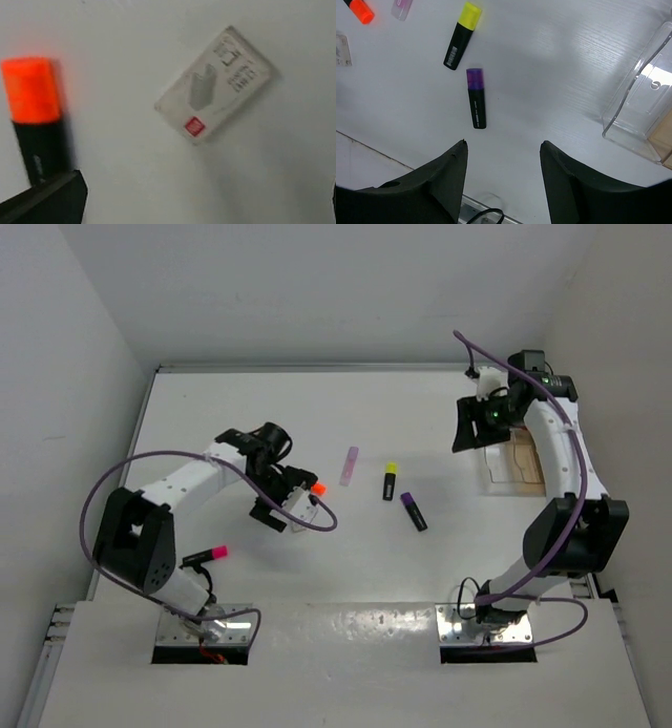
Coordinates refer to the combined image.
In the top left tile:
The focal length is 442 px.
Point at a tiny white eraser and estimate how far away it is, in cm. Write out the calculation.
Pixel: (214, 84)
Opposite edges: (174, 127), (253, 48)
Span in pixels = √((253 − 174)² + (127 − 48)²) = 112 px
Real span ≈ 5.6 cm
Depth = focal length × real span / span in pixels = 442 × 5.6 / 112 = 22.1 cm
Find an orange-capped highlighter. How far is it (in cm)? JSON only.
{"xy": [36, 118], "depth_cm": 23.3}
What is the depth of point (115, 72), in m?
0.232
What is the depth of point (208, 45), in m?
0.219
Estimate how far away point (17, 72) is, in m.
0.225
